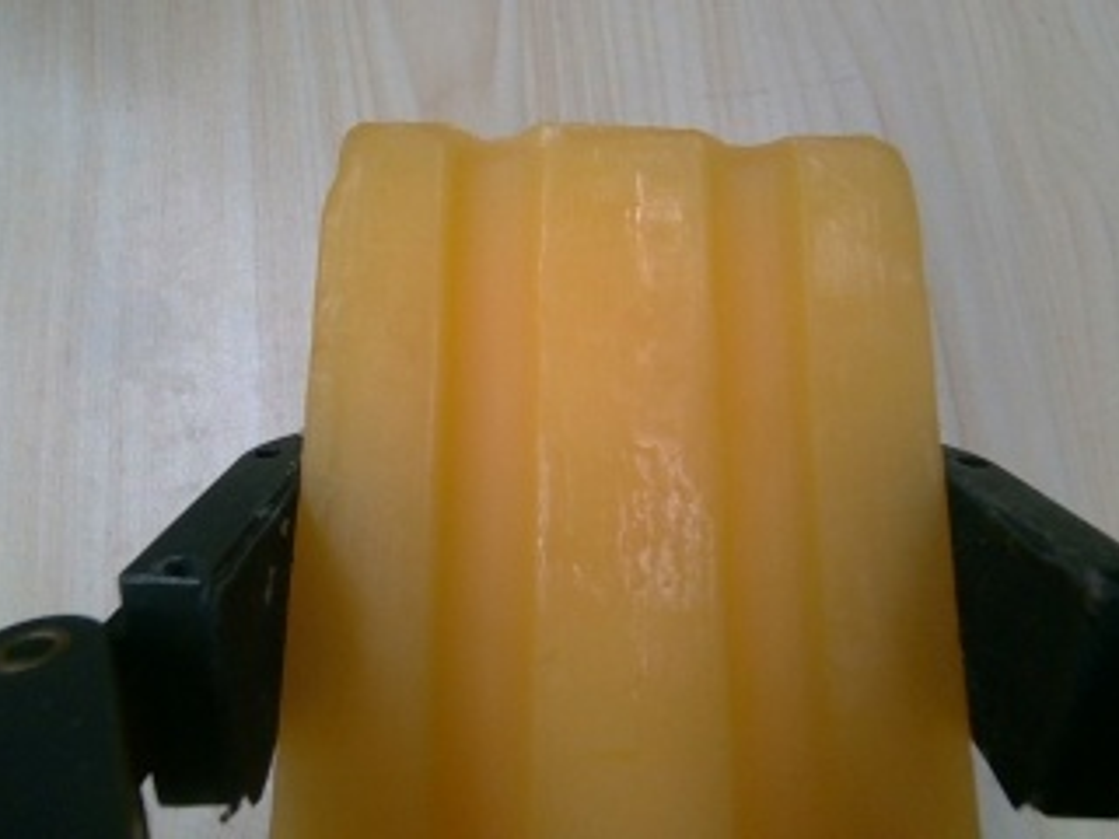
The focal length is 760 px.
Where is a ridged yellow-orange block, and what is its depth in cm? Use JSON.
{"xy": [627, 637], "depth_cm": 7.4}
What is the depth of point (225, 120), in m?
0.219
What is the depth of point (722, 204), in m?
0.085
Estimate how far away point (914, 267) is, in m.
0.083
